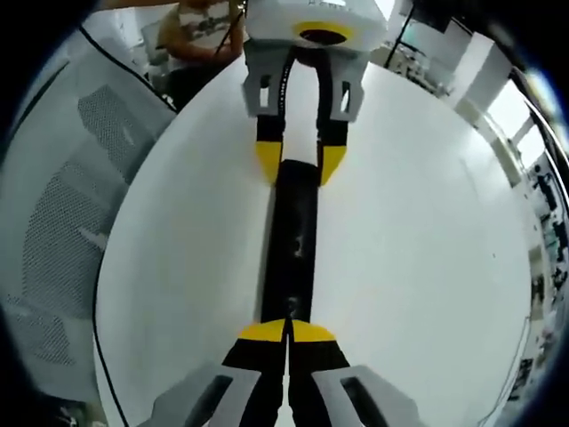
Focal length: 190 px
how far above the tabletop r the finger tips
1.9 cm
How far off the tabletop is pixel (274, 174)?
1.8 cm
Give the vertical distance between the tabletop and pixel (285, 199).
1.7 cm
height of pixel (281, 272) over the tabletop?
1.9 cm
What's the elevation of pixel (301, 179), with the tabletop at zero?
1.9 cm
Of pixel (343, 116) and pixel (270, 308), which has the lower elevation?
pixel (270, 308)
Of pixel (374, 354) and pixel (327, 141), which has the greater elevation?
pixel (327, 141)
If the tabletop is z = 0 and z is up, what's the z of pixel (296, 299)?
2.1 cm
